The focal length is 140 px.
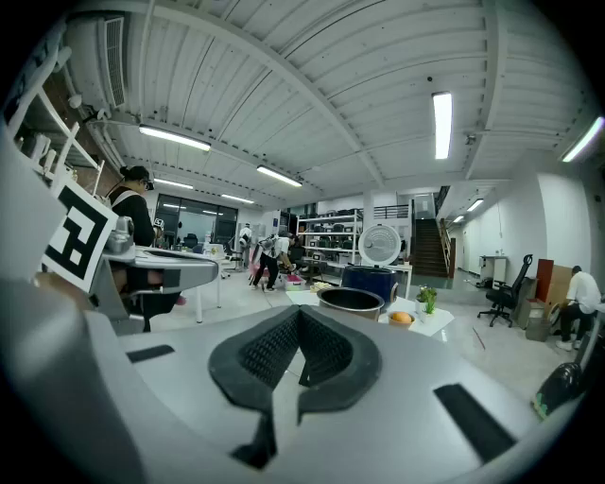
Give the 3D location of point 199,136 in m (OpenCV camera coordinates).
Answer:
(-1.844, -1.818, 1.943)

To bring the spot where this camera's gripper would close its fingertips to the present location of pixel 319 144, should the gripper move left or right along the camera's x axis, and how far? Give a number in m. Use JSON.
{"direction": "right", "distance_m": 0.322}

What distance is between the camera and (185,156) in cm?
255.1

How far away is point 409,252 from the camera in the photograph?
419.8 centimetres

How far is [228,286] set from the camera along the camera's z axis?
2883mm

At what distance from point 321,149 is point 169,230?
5930 mm

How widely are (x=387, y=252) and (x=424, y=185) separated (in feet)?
10.501

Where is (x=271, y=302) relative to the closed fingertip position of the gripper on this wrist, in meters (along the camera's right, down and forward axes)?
(-0.527, 1.137, 2.285)

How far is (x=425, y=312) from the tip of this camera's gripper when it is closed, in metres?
0.743

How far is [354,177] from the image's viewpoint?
3.370 meters

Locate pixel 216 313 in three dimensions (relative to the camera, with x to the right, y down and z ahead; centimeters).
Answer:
(-121.2, 110.1, 172.5)

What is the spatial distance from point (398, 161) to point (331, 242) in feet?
8.230

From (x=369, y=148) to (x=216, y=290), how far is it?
12.905ft

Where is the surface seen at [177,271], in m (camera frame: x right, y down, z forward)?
(-0.118, 0.033, 0.108)

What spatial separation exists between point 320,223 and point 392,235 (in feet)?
12.374

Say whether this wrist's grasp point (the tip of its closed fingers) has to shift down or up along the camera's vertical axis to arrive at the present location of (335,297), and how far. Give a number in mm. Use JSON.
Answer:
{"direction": "down", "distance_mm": 185}

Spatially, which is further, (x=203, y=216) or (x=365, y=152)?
(x=203, y=216)

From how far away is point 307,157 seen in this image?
2749 millimetres

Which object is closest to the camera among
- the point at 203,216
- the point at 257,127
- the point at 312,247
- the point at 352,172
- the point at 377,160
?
the point at 257,127

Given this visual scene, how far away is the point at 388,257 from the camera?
2.523ft

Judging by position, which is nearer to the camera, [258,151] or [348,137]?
[348,137]

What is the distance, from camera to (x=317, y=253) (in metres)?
4.086

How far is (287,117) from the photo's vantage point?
1741 mm

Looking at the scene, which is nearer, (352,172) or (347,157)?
(347,157)

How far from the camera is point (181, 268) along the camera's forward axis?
0.112 metres

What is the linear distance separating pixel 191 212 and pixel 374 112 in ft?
20.946

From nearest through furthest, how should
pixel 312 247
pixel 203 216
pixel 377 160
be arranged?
1. pixel 377 160
2. pixel 312 247
3. pixel 203 216
